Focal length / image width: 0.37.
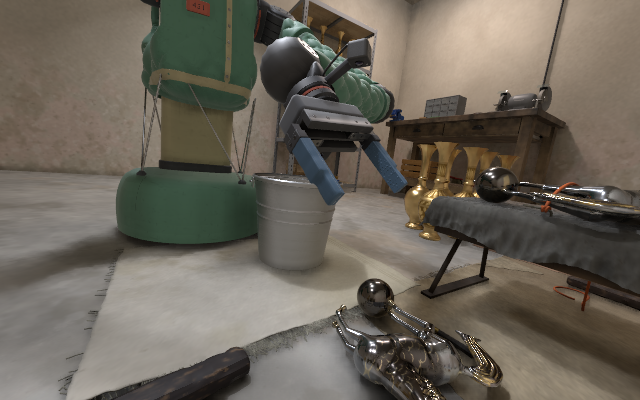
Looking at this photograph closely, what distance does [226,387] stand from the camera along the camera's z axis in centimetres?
35.0

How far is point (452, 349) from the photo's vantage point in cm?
38.2

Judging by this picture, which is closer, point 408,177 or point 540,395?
point 540,395

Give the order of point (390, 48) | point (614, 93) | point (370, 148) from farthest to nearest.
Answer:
1. point (390, 48)
2. point (614, 93)
3. point (370, 148)

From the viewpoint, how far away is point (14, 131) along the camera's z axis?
1828mm

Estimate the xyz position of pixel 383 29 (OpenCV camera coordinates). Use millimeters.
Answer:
(843, -2262, 3350)

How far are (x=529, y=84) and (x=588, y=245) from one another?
2782 mm

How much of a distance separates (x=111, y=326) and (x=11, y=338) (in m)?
0.126

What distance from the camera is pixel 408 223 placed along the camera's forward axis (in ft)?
4.813

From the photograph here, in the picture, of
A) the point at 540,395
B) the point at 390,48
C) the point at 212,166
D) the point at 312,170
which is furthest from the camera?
the point at 390,48

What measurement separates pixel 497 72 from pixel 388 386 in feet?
10.733

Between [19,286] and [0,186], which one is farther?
[0,186]

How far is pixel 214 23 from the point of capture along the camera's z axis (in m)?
0.808

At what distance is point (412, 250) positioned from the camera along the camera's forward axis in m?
1.048

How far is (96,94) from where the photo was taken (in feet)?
6.619

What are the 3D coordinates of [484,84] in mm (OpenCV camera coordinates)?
(1774, -1245, 2722)

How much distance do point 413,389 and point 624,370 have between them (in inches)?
18.71

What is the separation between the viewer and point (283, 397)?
1.130 ft

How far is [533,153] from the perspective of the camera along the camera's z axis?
235.6 cm

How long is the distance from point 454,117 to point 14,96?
3.478m

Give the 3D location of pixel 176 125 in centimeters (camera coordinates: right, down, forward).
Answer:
(-57.1, -29.6, 100.4)

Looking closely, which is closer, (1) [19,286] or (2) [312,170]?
(2) [312,170]

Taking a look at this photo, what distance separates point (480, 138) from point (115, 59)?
3.208 m
